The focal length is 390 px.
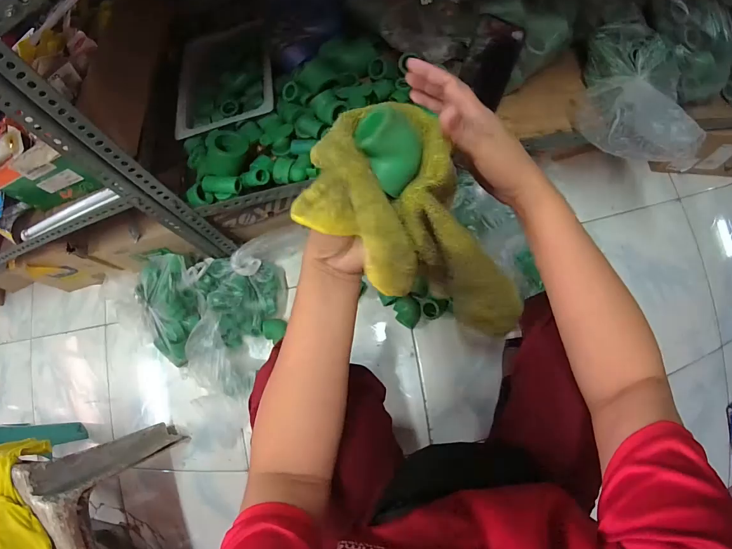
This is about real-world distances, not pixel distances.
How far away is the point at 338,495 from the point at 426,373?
1.493 ft

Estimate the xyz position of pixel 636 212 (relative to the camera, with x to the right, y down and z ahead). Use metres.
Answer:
(0.748, -0.158, 0.875)

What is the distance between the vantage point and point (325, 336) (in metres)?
0.34

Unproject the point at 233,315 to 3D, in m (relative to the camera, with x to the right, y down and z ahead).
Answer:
(-0.287, 0.092, 0.819)

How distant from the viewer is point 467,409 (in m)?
0.77

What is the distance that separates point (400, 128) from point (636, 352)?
0.26 m

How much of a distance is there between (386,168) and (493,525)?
0.29 metres

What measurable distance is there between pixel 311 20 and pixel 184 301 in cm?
64.0

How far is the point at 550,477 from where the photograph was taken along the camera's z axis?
1.216 ft

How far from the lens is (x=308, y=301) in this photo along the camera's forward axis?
35.5 cm

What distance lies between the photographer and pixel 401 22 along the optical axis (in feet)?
1.89

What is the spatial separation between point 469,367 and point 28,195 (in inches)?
38.38

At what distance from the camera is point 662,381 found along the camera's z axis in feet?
0.85

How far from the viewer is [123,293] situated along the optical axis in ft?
2.79

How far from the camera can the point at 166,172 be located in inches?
25.37

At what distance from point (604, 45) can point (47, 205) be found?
112.2cm

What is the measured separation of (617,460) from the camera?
8.48 inches

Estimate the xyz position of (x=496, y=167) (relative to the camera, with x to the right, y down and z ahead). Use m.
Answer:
(0.109, -0.086, 0.302)
